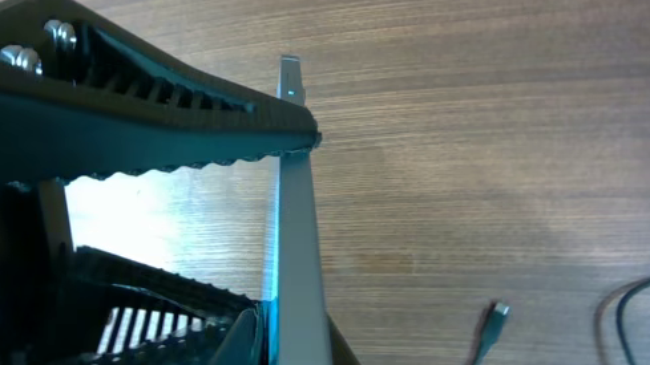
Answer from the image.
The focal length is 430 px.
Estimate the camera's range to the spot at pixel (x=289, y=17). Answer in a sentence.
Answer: The z-distance from the camera to the spot at pixel (x=289, y=17) is 422 millimetres.
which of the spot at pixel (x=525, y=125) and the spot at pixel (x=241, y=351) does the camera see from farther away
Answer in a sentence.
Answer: Comparing the spot at pixel (x=525, y=125) with the spot at pixel (x=241, y=351), the object at greater depth is the spot at pixel (x=525, y=125).
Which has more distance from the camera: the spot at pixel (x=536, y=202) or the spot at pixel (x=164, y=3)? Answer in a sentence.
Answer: Between the spot at pixel (x=164, y=3) and the spot at pixel (x=536, y=202), the more distant from the lens is the spot at pixel (x=164, y=3).
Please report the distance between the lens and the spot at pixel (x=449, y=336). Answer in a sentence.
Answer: The scene depth at the spot at pixel (x=449, y=336) is 337 millimetres.
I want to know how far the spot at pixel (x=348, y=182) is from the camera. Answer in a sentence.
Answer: The spot at pixel (x=348, y=182) lies at roughly 374 millimetres from the camera.
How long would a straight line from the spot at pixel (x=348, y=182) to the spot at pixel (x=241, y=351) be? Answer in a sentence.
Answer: The distance from the spot at pixel (x=348, y=182) to the spot at pixel (x=241, y=351) is 306 millimetres.
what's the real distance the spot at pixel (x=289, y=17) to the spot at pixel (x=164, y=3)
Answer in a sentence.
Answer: Measured in 3D, the distance from the spot at pixel (x=289, y=17) to the spot at pixel (x=164, y=3) is 140 millimetres.
